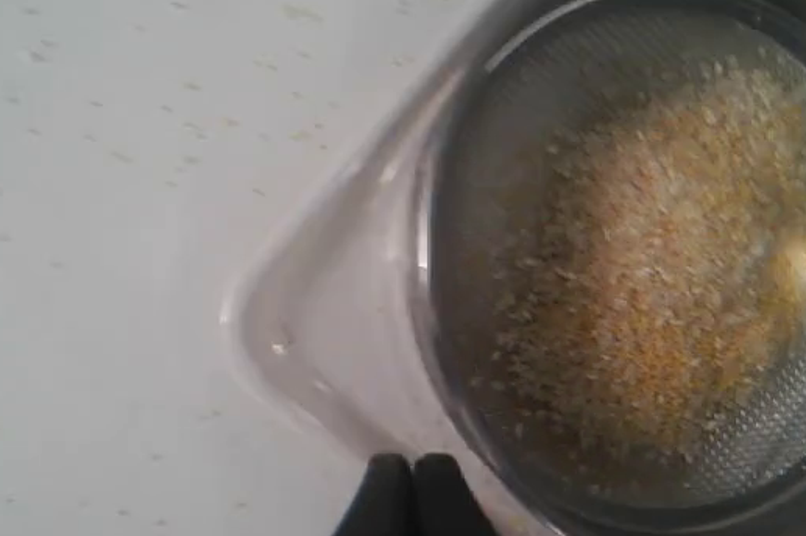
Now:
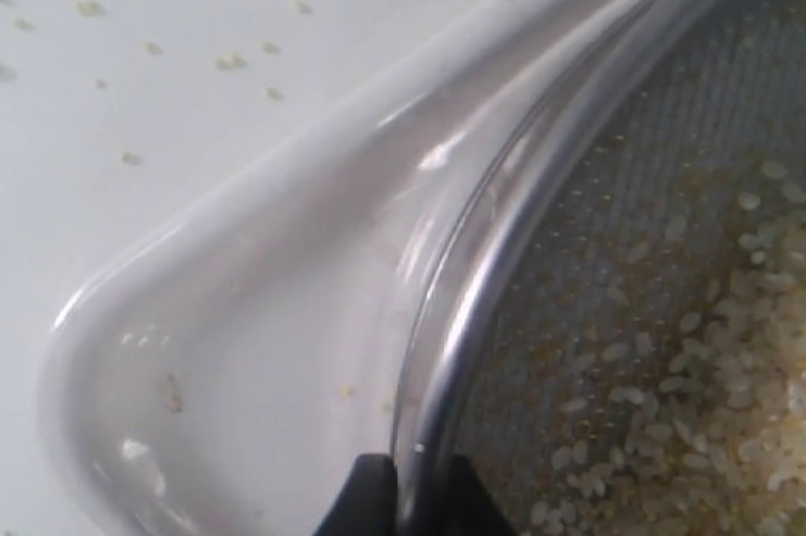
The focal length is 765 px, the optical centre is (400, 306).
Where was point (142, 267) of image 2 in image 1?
[257, 260]
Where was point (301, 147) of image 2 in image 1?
[323, 183]
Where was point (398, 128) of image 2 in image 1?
[369, 163]
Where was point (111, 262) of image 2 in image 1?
[240, 262]
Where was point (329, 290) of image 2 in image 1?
[353, 255]
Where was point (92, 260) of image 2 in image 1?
[231, 264]
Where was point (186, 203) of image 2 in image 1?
[272, 224]
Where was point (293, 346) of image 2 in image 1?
[342, 289]
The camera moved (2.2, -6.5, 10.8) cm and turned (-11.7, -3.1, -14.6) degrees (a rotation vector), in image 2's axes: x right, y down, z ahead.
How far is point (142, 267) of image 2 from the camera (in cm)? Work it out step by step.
In image 1: (257, 260)
Lens distortion: small
Without the rotation = (257, 260) rotated by (11.7, 3.1, 14.6) degrees = (331, 71)
Disparity in y = 71 − 267 = -196 px
Pixels from centre = 71 − 306 = -235 px
Depth = (focal length × move down − pixels from centre × move ahead) / disparity = (765 × (-6.5) − (-235) × 10.8) / (-196) = (-4972.5 − (-2538)) / (-196) = -2434.5 / (-196) = 12.4 cm
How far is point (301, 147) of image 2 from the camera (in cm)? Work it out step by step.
In image 1: (323, 183)
Lens distortion: small
Without the rotation = (323, 183) rotated by (11.7, 3.1, 14.6) degrees = (417, 6)
Disparity in y = 6 − 147 = -141 px
Pixels from centre = 6 − 306 = -300 px
Depth = (focal length × move down − pixels from centre × move ahead) / disparity = (765 × (-6.5) − (-300) × 10.8) / (-141) = (-4972.5 − (-3240)) / (-141) = -1732.5 / (-141) = 12.3 cm
